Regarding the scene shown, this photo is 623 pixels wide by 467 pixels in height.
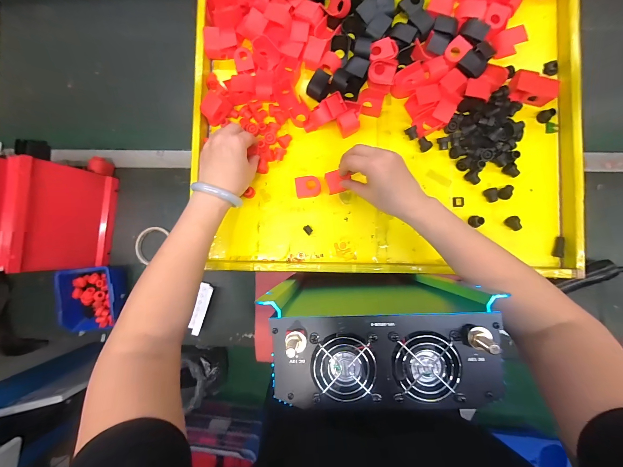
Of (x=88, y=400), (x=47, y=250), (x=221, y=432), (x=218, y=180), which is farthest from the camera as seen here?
(x=221, y=432)

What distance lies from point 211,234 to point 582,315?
429 mm

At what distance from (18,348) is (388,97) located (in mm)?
1010

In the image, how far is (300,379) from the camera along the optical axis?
0.746 ft

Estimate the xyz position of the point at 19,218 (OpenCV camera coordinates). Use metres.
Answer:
(-0.497, -0.026, 0.449)

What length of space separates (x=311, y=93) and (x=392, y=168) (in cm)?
20.6

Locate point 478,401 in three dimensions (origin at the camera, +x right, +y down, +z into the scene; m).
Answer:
(0.136, 0.137, 0.215)

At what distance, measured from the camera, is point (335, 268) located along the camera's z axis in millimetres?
427

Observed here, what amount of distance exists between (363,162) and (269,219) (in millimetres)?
199

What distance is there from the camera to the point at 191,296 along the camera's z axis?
1.065 ft

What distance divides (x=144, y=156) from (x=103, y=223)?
0.568 feet

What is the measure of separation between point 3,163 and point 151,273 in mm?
435

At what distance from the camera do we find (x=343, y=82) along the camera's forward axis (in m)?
0.421

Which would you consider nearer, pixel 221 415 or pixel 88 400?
pixel 88 400

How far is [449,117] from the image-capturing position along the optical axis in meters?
0.417

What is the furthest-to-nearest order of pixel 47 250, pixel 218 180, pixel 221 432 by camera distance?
1. pixel 221 432
2. pixel 47 250
3. pixel 218 180

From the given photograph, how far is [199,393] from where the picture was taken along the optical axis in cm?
112.0

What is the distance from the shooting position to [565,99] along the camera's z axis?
16.73 inches

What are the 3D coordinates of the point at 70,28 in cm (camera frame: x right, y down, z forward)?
(-60.1, -51.3, 65.8)

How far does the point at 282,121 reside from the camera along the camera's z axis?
462 mm

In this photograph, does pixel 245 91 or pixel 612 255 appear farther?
pixel 612 255

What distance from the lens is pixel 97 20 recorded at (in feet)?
2.257

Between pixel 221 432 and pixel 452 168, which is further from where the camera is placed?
pixel 221 432
